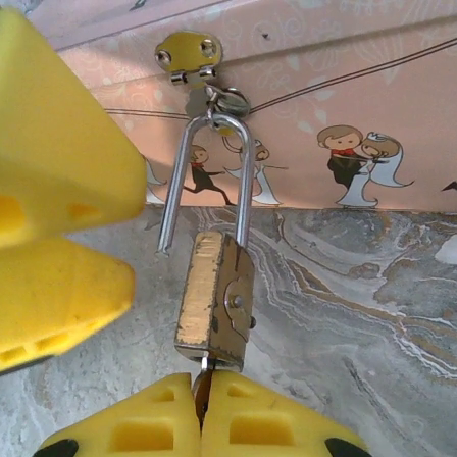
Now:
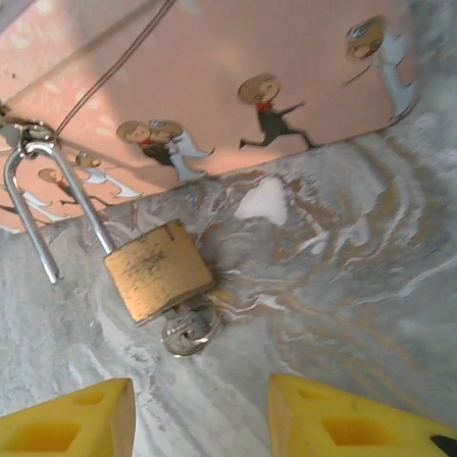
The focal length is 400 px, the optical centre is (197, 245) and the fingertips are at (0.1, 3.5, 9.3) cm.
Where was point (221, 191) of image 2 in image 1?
[412, 227]
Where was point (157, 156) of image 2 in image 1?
[339, 171]
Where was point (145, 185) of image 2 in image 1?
[293, 196]
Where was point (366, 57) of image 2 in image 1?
out of view
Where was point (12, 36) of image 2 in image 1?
out of view
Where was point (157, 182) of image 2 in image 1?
[311, 197]
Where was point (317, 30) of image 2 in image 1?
out of view
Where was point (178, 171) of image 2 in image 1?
[345, 193]
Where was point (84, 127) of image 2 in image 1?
[287, 114]
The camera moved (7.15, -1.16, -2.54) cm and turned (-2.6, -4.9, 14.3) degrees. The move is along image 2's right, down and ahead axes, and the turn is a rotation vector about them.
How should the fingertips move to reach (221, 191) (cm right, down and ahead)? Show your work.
Same point in image 1: (412, 227)
Lens distortion: small
Without the rotation = (412, 227) rotated by (2.6, 4.9, -14.3) degrees = (445, 147)
Parallax in x = 445 - 221 = 224 px
Pixels from centre = 445 - 197 = 248 px
Depth = (focal length * move right - pixels from centre * move ahead) / parallax = (400 * 7.15 - 248 * (-2.54)) / 224 = (2860 - (-629.92)) / 224 = 3489.92 / 224 = 15.6 cm
Right of the camera = (x - centre x) * depth / focal length = (221 - 197) * 15.6 / 400 = 0.9 cm
Down from the camera = (y - centre y) * depth / focal length = (191 - 245) * 15.6 / 400 = -2.1 cm
From the fingertips = (right, down, depth) - fingertips = (0.9, -2.1, 15.6) - (0.1, 3.5, 9.3) = (0.8, -5.6, 6.3) cm
Between the fingers? no
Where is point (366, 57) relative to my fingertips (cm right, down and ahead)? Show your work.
Same point in image 1: out of view, so can't triangulate
Estimated depth ~ 10.3 cm
Right of the camera = (x - centre x) * depth / focal length = (366 - 197) * 10.3 / 400 = 4.4 cm
Down from the camera = (y - centre y) * depth / focal length = (57 - 245) * 10.3 / 400 = -4.8 cm
From the fingertips = (right, down, depth) - fingertips = (4.4, -4.8, 10.3) - (0.1, 3.5, 9.3) = (4.3, -8.3, 1.0) cm
Between the fingers? no
